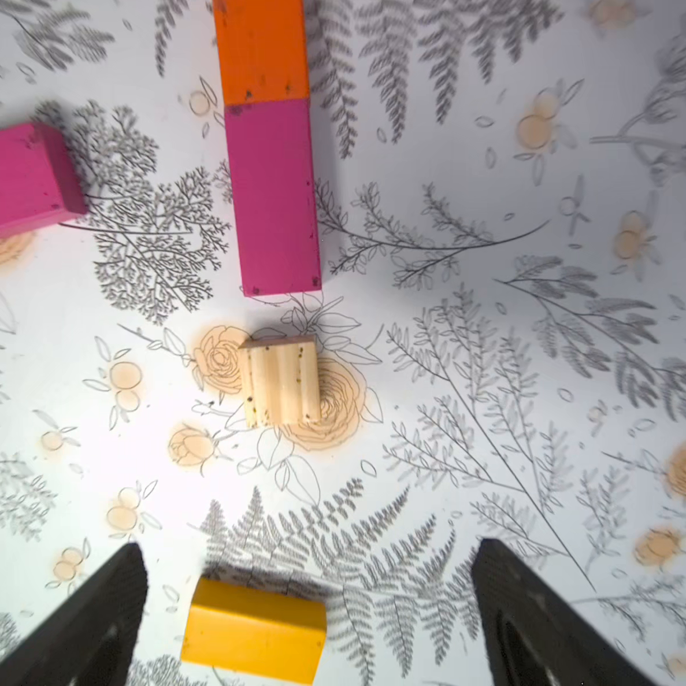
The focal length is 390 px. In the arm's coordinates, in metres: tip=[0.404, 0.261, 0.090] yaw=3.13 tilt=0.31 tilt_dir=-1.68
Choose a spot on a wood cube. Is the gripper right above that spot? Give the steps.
Wood cube: at (281, 395)
Where the gripper would land: (303, 441)
Gap right in the picture ≈ -0.009 m
Gap up in the picture ≈ 0.022 m
Picture right, in the arm's axes = (cos(yaw), sin(yaw)) = (cos(3.13), sin(3.13)) = (-1.000, 0.012)
Picture up, in the arm's axes = (-sin(yaw), cos(yaw)) = (-0.012, -1.000)
Move = gap right × picture right + gap up × picture up = -0.009 × (-1.000, 0.012) + 0.022 × (-0.012, -1.000) = (0.009, -0.022) m
Target = tip + move = (0.404, 0.261) + (0.009, -0.022) = (0.413, 0.239) m
Length of the move = √(0.009² + (-0.022)²) = 0.024 m
Lined up (within 0.02 m)? 0.024 ≥ 0.02, so no
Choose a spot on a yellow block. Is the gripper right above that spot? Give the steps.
Yellow block: at (253, 631)
Where the gripper would land: (303, 441)
Gap right in the picture ≈ -0.021 m
Gap up in the picture ≈ -0.075 m
Picture right, in the arm's axes = (cos(yaw), sin(yaw)) = (cos(3.13), sin(3.13)) = (-1.000, 0.012)
Picture up, in the arm's axes = (-sin(yaw), cos(yaw)) = (-0.012, -1.000)
Move = gap right × picture right + gap up × picture up = -0.021 × (-1.000, 0.012) + (-0.075) × (-0.012, -1.000) = (0.022, 0.075) m
Target = tip + move = (0.404, 0.261) + (0.022, 0.075) = (0.426, 0.336) m
Length of the move = √(0.022² + 0.075²) = 0.078 m
Lined up (within 0.02 m)? 0.078 ≥ 0.02, so no
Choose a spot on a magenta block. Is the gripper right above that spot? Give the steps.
Magenta block: at (265, 128)
Where the gripper would land: (303, 441)
Gap right in the picture ≈ -0.014 m
Gap up in the picture ≈ 0.110 m
Picture right, in the arm's axes = (cos(yaw), sin(yaw)) = (cos(3.13), sin(3.13)) = (-1.000, 0.012)
Picture up, in the arm's axes = (-sin(yaw), cos(yaw)) = (-0.012, -1.000)
Move = gap right × picture right + gap up × picture up = -0.014 × (-1.000, 0.012) + 0.110 × (-0.012, -1.000) = (0.013, -0.110) m
Target = tip + move = (0.404, 0.261) + (0.013, -0.110) = (0.417, 0.151) m
Length of the move = √(0.013² + (-0.110)²) = 0.111 m
Lined up (within 0.02 m)? 0.111 ≥ 0.02, so no
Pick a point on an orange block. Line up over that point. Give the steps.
Orange block: at (262, 19)
Where the gripper would land: (303, 441)
Gap right in the picture ≈ -0.016 m
Gap up in the picture ≈ 0.141 m
Picture right, in the arm's axes = (cos(yaw), sin(yaw)) = (cos(3.13), sin(3.13)) = (-1.000, 0.012)
Picture up, in the arm's axes = (-sin(yaw), cos(yaw)) = (-0.012, -1.000)
Move = gap right × picture right + gap up × picture up = -0.016 × (-1.000, 0.012) + 0.141 × (-0.012, -1.000) = (0.014, -0.141) m
Target = tip + move = (0.404, 0.261) + (0.014, -0.141) = (0.418, 0.120) m
Length of the move = √(0.014² + (-0.141)²) = 0.142 m
Already lined up (within 0.02 m)? 0.142 ≥ 0.02, so no
